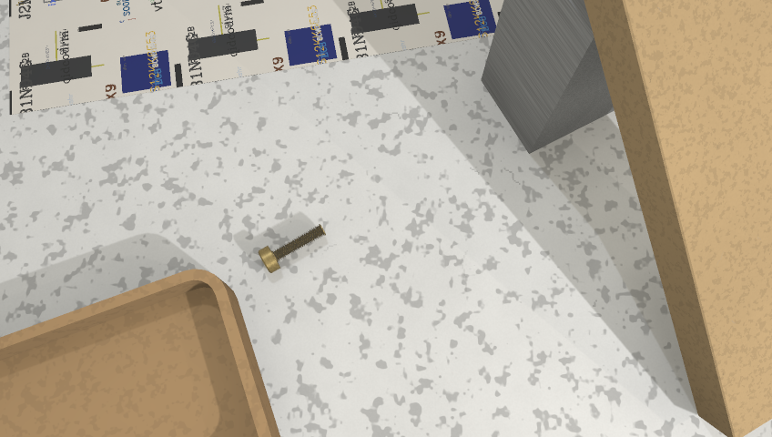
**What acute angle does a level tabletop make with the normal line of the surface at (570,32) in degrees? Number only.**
0

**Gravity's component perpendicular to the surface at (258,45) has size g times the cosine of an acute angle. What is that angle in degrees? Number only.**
0

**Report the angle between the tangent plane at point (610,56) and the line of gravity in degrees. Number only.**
0

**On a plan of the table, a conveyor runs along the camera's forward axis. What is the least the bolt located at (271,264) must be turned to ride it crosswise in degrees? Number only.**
31

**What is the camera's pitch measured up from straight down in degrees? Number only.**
18

